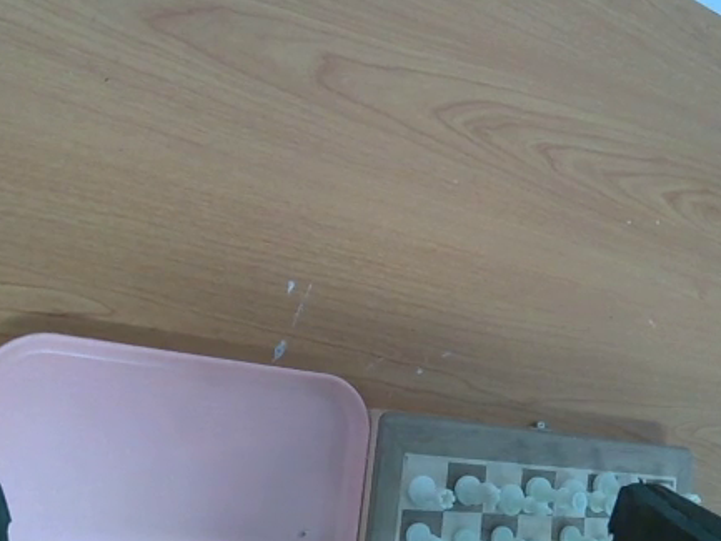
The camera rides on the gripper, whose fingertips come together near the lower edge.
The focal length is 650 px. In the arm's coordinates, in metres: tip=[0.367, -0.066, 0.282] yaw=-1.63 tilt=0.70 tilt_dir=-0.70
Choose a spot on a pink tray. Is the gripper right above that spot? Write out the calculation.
Pink tray: pixel (183, 490)
Where the gripper would land: (76, 405)
Gap right in the picture: about 0.057 m
Gap up in the picture: about -0.047 m
Picture right, in the arm's axes = (cos(yaw), sin(yaw)) = (cos(-1.63), sin(-1.63)) = (-0.059, -0.998)
Picture up, in the arm's axes = (-sin(yaw), cos(yaw)) = (0.998, -0.059)
Move = gap right * picture right + gap up * picture up = 0.057 * (-0.059, -0.998) + (-0.047) * (0.998, -0.059) = (-0.050, -0.054) m
Target = tip + move = (0.367, -0.066) + (-0.050, -0.054) = (0.317, -0.120) m
Distance to move = sqrt((-0.050)^2 + (-0.054)^2) = 0.074 m
Lined up (within 0.02 m)? 0.074 >= 0.02, so no
